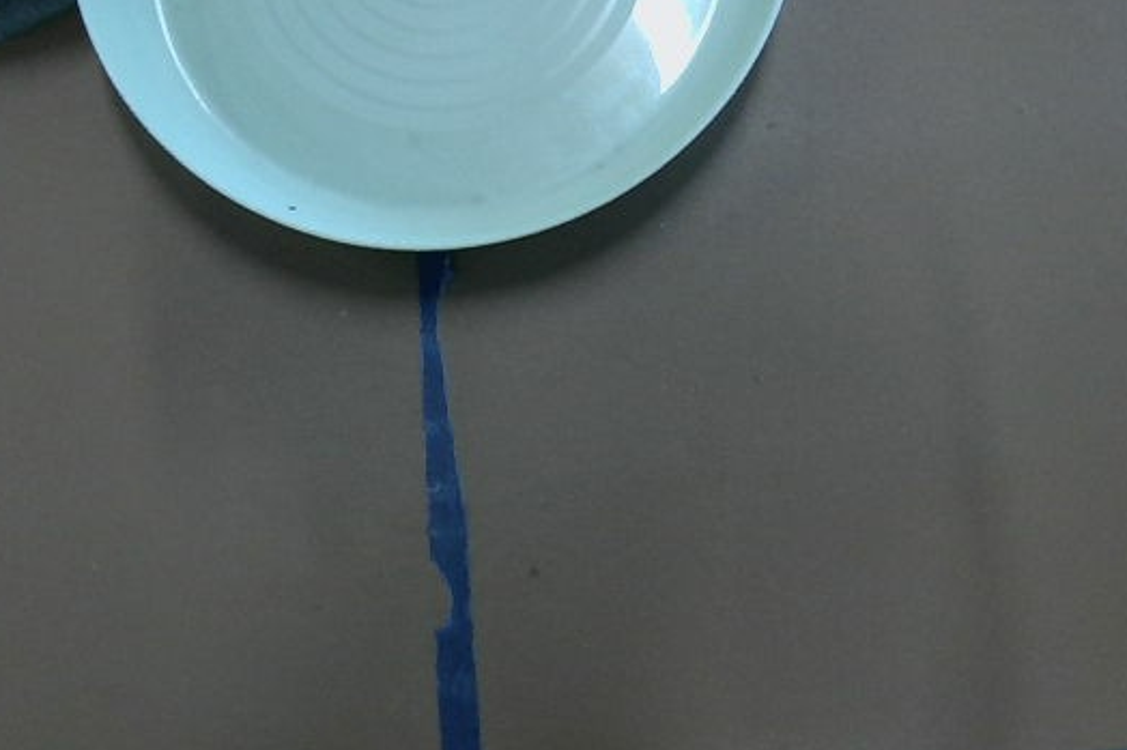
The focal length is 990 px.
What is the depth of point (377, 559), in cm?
25.1
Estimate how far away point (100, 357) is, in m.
0.260
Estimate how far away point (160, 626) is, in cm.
25.1
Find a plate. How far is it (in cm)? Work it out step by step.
Position in the image: (407, 35)
Endpoints: (91, 35), (766, 35)
Size in the image = 766 - 91 = 675 px
Real size ≈ 17.2 cm
Distance = focal length · real size / size in the image = 990 · 17.2 / 675 = 25.2 cm
